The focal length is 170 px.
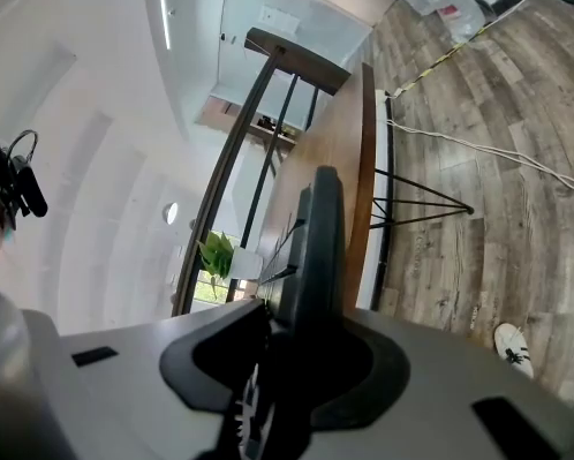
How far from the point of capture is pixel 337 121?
11.96 inches

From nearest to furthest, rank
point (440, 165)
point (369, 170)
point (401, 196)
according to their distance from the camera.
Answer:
point (369, 170) < point (440, 165) < point (401, 196)

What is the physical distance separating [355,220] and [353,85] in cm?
28.4

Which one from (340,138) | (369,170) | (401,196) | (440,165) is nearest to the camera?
(369,170)

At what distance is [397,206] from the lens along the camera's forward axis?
3.089ft

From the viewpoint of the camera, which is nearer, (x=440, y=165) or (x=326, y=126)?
(x=326, y=126)

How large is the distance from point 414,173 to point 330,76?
3.176 ft

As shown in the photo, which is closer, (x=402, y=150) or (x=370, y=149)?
(x=370, y=149)

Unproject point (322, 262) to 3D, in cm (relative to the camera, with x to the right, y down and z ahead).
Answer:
(1.4, 1.3, 6.9)

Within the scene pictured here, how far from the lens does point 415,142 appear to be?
0.878 metres

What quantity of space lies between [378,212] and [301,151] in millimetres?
737

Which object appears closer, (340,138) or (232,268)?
(340,138)

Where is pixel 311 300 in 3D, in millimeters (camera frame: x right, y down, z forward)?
(10, 28, 68)

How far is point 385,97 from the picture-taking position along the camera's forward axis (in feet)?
3.533

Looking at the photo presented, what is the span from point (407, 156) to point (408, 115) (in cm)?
34.3

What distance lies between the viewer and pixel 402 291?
78.8 cm

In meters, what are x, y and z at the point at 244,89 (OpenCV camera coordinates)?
(-0.898, -2.990, 3.014)

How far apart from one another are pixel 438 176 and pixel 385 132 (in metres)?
0.559

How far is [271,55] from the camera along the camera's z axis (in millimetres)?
920

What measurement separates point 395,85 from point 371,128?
5.141 feet

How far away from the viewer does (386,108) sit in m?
1.075

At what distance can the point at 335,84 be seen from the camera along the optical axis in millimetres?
1069

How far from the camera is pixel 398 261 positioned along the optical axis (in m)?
0.861
